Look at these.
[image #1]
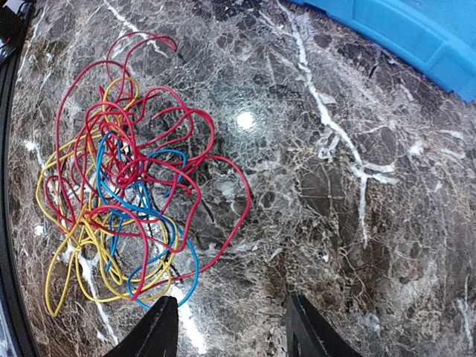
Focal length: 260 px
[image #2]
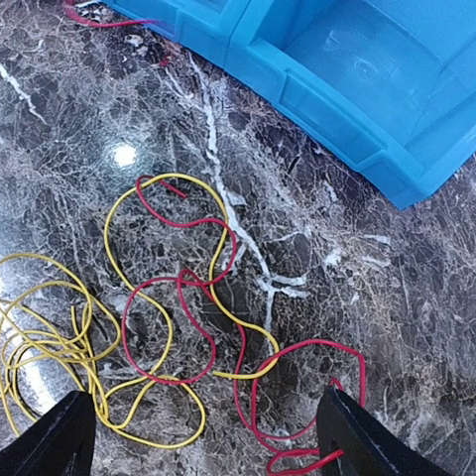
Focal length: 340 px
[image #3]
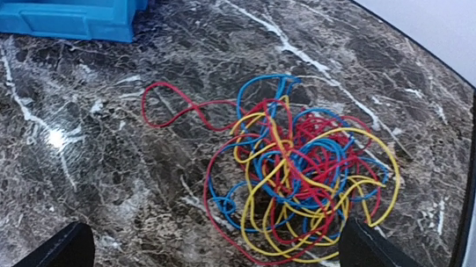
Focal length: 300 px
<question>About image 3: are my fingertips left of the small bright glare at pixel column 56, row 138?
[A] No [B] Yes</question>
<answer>[A] No</answer>
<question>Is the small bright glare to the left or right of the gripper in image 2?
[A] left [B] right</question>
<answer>[A] left</answer>
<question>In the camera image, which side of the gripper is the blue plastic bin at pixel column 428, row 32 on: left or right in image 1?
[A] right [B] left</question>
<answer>[A] right</answer>
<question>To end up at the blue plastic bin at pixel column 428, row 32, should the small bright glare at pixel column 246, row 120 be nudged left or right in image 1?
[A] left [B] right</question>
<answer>[B] right</answer>
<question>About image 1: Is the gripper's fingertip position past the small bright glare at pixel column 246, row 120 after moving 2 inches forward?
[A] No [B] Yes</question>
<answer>[A] No</answer>
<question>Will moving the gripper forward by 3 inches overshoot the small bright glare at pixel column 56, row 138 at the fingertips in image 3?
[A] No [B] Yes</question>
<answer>[A] No</answer>
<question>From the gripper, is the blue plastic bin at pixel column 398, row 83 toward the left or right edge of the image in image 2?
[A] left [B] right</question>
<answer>[B] right</answer>
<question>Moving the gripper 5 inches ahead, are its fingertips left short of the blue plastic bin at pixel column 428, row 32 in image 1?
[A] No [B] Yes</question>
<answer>[A] No</answer>
